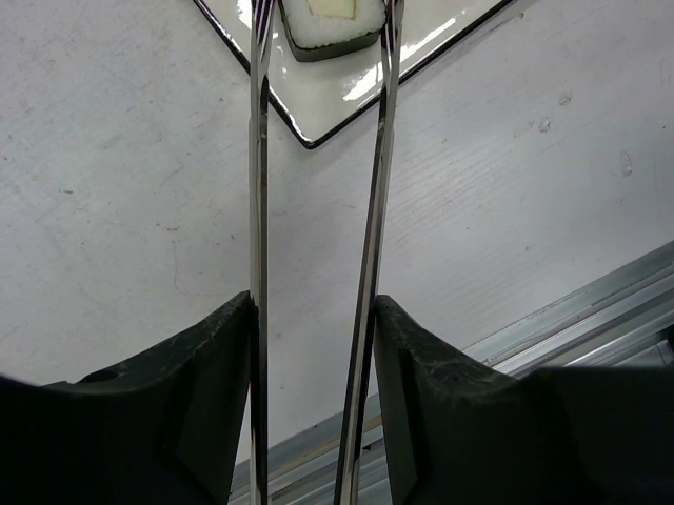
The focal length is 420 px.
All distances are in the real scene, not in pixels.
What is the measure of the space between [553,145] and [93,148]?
0.802 ft

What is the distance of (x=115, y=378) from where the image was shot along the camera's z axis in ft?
0.242

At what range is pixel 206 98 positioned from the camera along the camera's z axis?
8.21 inches

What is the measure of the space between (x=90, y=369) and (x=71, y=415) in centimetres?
24.8

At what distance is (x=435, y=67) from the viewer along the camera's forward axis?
0.207m

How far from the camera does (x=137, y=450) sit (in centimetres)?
6.1

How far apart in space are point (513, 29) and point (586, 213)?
108 millimetres

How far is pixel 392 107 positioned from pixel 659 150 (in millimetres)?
150

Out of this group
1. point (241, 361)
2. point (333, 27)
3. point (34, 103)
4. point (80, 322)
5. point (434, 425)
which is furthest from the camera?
point (80, 322)

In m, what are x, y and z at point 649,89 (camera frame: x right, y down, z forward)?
(0.167, -0.087, 0.213)

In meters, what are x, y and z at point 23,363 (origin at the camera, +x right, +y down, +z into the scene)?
(-0.190, 0.067, 0.254)

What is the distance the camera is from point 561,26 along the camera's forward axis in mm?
203

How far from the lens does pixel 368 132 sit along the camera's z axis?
21.6 cm

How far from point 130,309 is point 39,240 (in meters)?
0.062

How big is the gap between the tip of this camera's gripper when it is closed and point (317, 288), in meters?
0.094

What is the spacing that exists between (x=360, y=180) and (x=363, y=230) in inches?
1.12

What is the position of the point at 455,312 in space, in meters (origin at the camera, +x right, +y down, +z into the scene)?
(0.077, 0.034, 0.252)

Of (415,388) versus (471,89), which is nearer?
(415,388)

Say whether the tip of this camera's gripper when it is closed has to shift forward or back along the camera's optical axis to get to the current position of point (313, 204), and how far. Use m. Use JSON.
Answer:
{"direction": "forward", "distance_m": 0.078}

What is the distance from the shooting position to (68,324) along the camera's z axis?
0.246 metres

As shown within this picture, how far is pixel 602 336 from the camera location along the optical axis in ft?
0.873

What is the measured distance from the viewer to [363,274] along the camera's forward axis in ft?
0.810

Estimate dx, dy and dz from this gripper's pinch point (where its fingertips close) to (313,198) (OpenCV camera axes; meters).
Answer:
(-0.003, -0.049, 0.077)

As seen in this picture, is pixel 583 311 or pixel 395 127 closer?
pixel 395 127

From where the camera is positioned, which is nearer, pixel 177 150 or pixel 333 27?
pixel 333 27

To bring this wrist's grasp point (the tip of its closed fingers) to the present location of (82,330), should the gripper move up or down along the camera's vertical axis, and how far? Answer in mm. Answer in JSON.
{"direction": "down", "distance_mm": 28}

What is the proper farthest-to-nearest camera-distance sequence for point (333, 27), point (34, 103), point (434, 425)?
point (34, 103)
point (333, 27)
point (434, 425)
